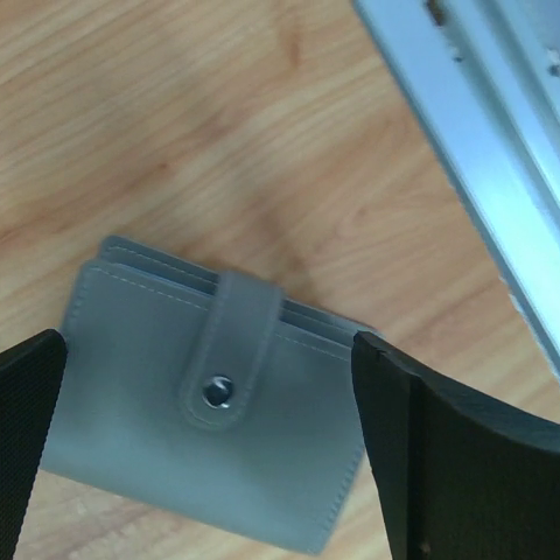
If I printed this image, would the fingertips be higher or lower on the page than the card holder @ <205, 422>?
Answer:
higher
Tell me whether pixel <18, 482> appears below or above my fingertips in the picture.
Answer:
below
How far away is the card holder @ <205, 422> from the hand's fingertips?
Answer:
approximately 1.1 inches
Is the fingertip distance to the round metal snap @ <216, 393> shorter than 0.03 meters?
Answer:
yes
